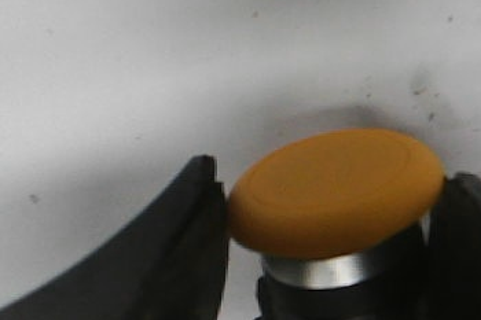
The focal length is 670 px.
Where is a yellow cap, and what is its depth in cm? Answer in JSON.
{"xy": [333, 194], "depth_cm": 11.2}
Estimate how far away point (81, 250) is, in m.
0.15
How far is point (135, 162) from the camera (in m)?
0.15
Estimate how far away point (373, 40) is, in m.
0.15
